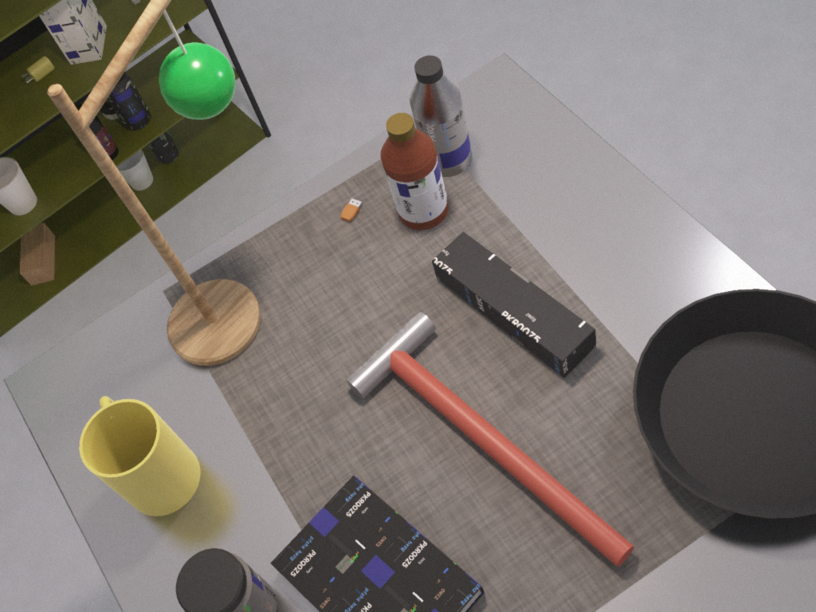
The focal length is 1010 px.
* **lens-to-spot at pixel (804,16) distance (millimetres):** 2239
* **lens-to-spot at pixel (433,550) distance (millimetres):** 960
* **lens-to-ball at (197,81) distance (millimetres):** 910
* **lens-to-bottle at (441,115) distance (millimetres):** 1121
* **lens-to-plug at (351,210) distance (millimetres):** 1203
